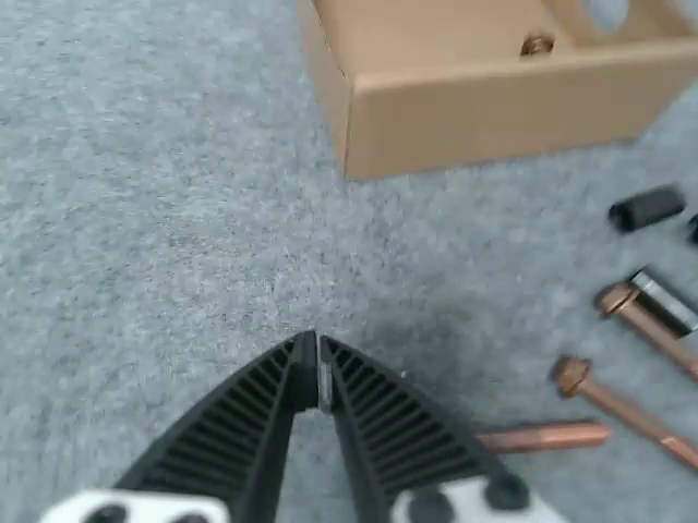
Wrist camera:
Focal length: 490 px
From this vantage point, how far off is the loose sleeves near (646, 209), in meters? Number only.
0.255
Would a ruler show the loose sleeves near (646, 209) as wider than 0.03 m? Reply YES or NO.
NO
